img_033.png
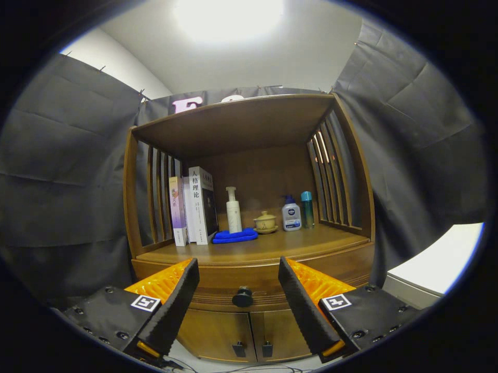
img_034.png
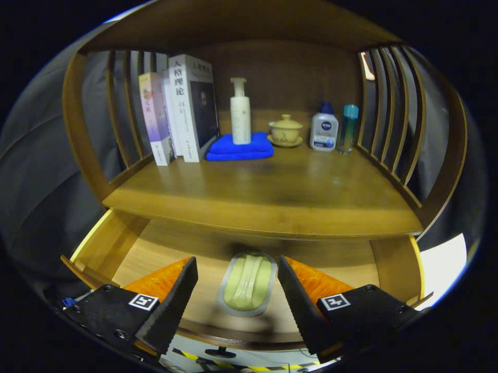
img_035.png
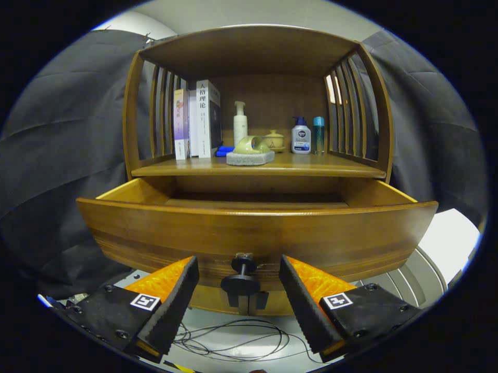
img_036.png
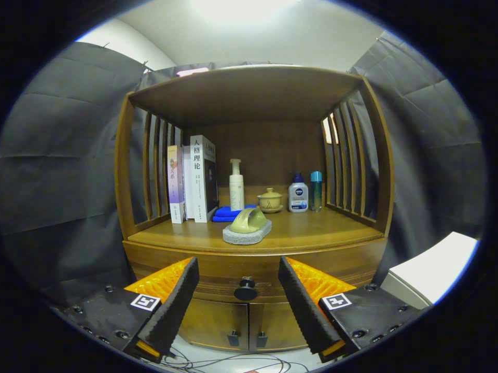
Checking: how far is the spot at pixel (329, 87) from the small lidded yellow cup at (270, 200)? 40.9 centimeters.
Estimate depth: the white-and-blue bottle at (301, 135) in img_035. 50.6 centimeters.
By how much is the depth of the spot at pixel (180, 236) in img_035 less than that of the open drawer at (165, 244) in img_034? 12.4 centimeters.
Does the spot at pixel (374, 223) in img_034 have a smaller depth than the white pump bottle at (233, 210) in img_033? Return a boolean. True
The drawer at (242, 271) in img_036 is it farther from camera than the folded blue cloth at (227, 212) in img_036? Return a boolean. False
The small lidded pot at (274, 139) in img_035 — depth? 51.7 centimeters.
